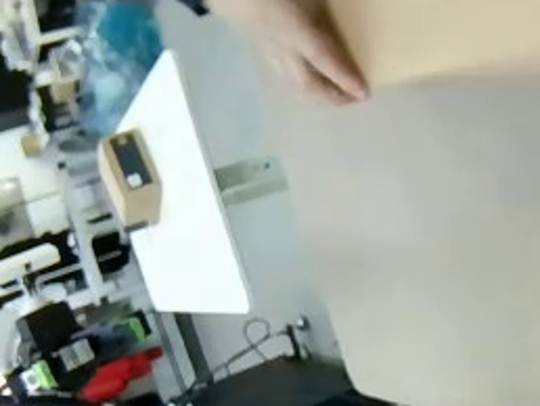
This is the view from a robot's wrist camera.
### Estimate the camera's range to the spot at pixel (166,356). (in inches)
197 in.

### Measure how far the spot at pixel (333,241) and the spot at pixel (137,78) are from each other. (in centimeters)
290 cm.

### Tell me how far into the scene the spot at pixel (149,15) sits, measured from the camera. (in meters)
3.91 m.

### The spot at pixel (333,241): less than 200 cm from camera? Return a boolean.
True

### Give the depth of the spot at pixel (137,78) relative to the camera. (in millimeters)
3674 mm.

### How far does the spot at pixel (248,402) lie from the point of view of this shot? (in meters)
2.96 m.

